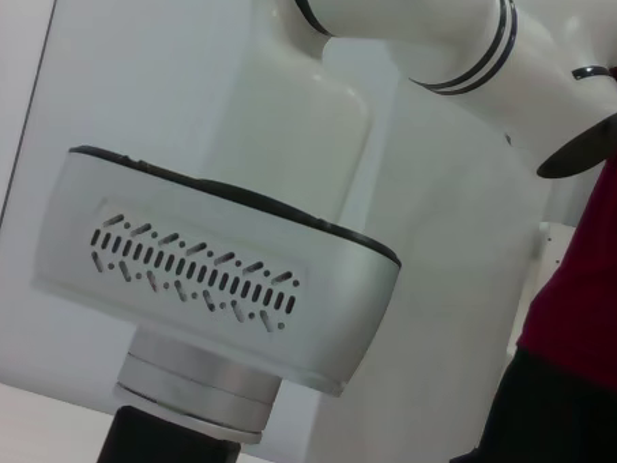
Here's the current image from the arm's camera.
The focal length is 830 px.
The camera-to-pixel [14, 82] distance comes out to 890 mm.
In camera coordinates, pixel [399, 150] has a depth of 1835 mm.
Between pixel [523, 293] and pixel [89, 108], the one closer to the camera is pixel [89, 108].
